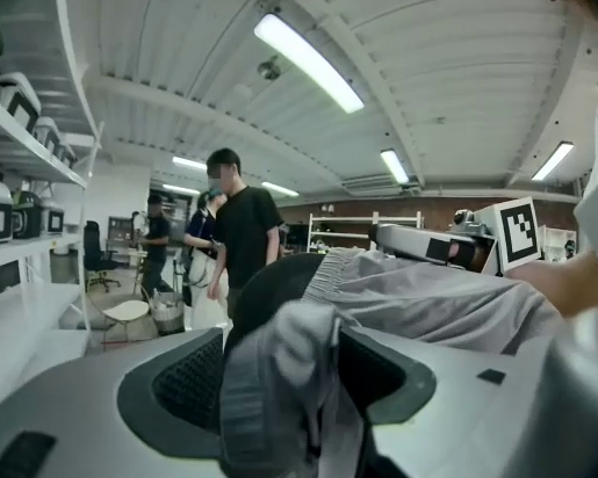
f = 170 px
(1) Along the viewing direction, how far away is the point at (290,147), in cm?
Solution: 313 cm.
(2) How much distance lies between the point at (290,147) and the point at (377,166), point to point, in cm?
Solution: 187 cm.
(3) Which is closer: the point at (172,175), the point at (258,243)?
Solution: The point at (258,243).
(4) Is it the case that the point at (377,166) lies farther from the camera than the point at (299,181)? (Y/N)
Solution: N.
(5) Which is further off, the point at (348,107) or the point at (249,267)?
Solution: The point at (348,107).
